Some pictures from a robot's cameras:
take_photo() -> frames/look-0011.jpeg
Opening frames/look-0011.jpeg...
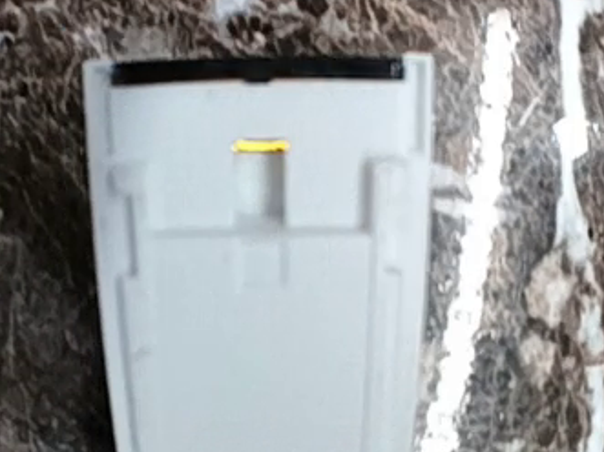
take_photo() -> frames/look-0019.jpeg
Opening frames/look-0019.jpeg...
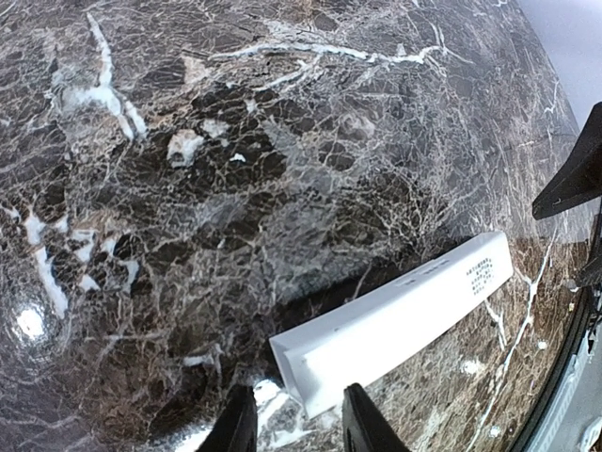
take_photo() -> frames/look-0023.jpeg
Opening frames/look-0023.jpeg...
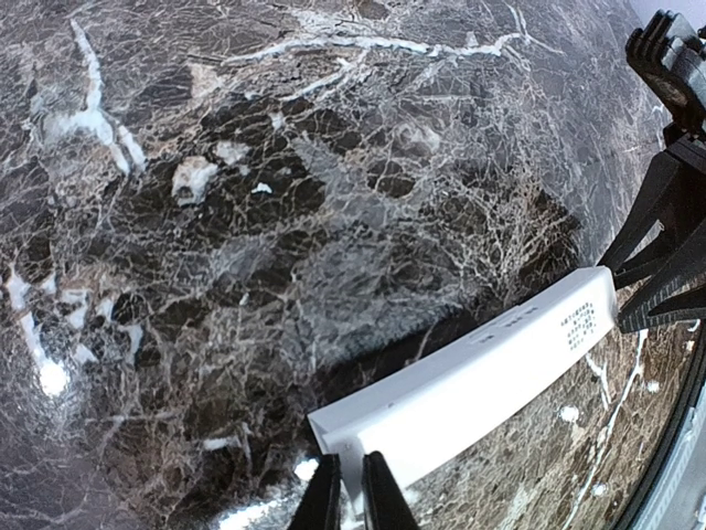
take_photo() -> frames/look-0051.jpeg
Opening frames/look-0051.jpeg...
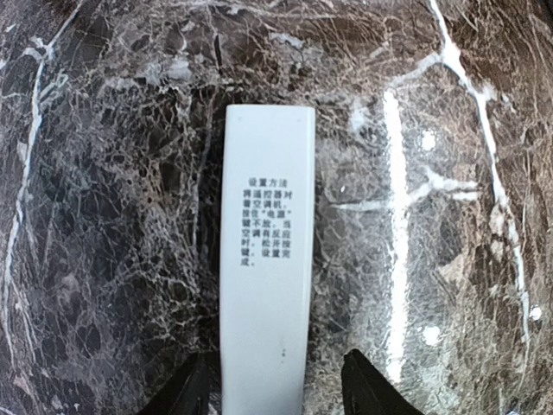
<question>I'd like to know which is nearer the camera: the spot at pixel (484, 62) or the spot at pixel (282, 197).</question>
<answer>the spot at pixel (282, 197)</answer>
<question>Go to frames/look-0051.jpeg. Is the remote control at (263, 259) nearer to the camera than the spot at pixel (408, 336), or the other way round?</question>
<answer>the remote control at (263, 259)</answer>
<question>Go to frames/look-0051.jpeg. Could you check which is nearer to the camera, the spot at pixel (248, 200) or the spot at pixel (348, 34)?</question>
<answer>the spot at pixel (248, 200)</answer>
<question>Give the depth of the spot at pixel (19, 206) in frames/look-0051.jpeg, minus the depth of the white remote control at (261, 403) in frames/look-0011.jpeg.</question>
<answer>2.5 in</answer>
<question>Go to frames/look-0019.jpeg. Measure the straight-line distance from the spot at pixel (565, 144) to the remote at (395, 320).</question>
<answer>16.9 in</answer>
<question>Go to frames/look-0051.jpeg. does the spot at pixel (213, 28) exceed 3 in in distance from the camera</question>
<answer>yes</answer>
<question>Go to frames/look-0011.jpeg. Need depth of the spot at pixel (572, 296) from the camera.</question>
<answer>4.8 in</answer>
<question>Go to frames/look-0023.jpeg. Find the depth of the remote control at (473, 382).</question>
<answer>4.4 in</answer>
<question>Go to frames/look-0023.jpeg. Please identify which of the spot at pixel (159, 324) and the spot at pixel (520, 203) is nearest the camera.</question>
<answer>the spot at pixel (159, 324)</answer>
